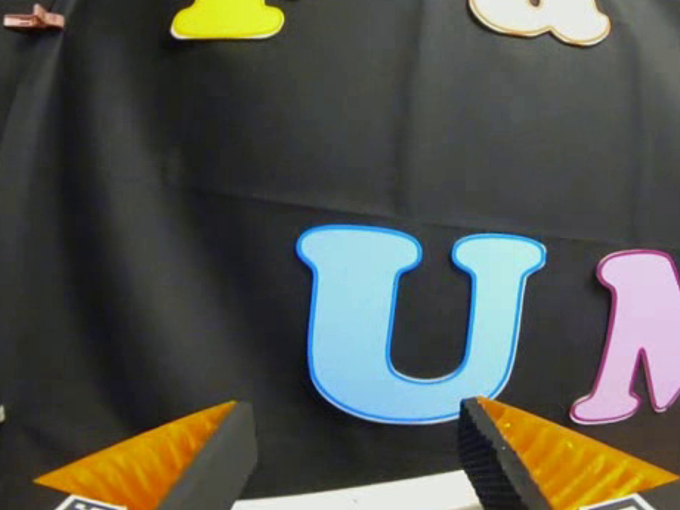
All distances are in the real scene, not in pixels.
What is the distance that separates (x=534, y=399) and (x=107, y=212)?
681mm

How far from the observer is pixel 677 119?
0.569 metres

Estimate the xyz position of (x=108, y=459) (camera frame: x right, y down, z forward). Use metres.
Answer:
(-0.060, 0.063, 0.104)

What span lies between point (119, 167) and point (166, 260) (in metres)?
0.175

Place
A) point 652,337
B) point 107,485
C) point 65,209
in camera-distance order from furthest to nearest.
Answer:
point 65,209, point 652,337, point 107,485

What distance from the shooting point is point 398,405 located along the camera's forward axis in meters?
0.610

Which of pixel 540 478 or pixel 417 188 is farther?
pixel 417 188

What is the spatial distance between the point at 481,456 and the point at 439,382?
50.8 cm

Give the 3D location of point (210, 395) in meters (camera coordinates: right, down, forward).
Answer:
(-0.182, 0.231, 0.633)

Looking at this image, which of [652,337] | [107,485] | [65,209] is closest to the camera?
[107,485]

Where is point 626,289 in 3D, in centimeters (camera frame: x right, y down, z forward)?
(39.8, 6.8, 57.9)

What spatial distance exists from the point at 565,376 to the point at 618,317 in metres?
0.119

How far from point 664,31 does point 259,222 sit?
75.0cm

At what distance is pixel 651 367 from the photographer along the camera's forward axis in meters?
0.572

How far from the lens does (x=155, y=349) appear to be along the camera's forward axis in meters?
0.638

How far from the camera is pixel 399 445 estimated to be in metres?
0.612

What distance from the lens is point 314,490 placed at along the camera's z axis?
622mm

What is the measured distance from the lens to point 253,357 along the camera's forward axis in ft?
2.068

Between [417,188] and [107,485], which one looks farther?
[417,188]

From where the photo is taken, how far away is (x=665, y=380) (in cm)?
56.6

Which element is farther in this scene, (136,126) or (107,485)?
(136,126)

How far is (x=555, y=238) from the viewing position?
59.5 cm

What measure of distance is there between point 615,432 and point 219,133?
0.763 meters
